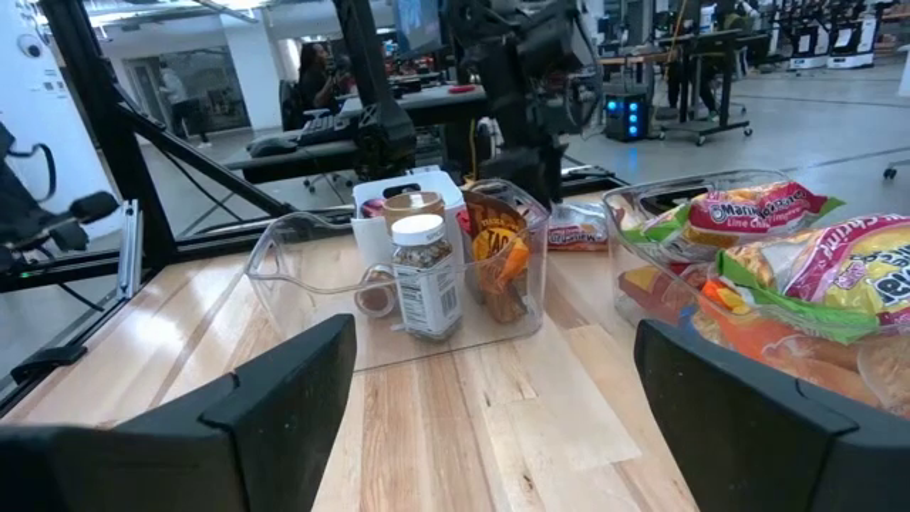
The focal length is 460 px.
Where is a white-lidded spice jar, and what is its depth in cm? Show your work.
Pixel: (421, 253)
Edge pixels: (415, 215), (435, 338)
Size in pixels = √((435 - 415)² + (338 - 215)²) = 125 px
True size ≈ 11.0 cm
Distance = focal length · true size / size in pixels = 460 · 11.0 / 125 = 40.5 cm
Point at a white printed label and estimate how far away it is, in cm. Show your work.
Pixel: (428, 293)
Edge pixels: (401, 302), (457, 292)
Size in pixels = √((457 - 401)² + (302 - 292)²) = 57 px
True size ≈ 4.9 cm
Distance = focal length · true size / size in pixels = 460 · 4.9 / 57 = 39.5 cm
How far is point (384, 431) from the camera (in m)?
0.33
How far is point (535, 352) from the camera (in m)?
0.40
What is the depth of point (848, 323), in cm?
21.9
